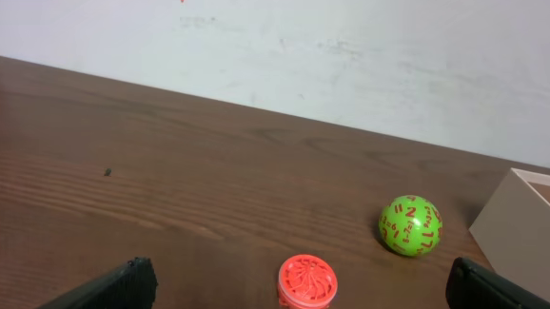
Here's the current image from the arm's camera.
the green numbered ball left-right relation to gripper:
right
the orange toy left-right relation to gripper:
right
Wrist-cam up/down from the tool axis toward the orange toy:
down
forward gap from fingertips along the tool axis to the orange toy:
120 millimeters
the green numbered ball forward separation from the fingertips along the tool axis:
189 millimeters
